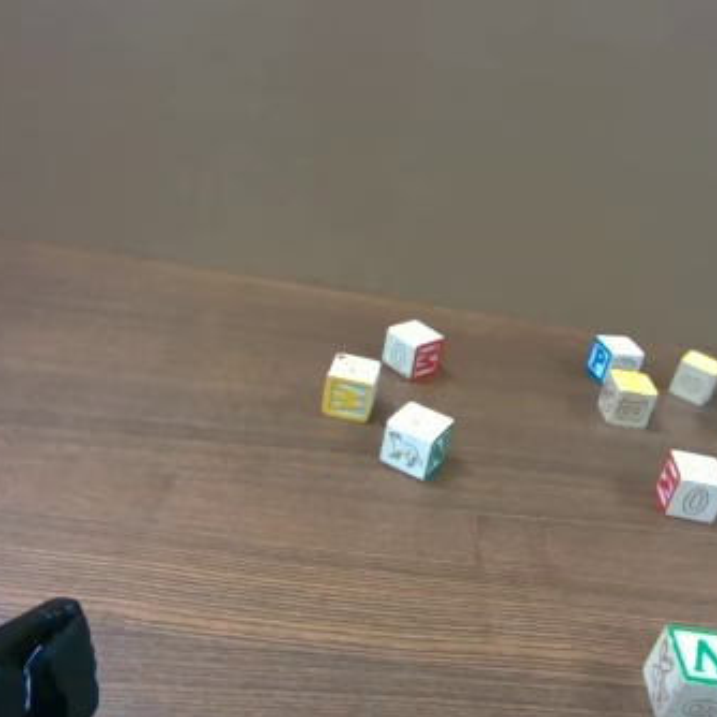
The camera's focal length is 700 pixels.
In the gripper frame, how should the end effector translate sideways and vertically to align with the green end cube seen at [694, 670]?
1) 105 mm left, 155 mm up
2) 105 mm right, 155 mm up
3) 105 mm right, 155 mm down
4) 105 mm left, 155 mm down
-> 3
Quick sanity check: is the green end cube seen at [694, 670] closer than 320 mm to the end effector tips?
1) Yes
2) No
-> 1
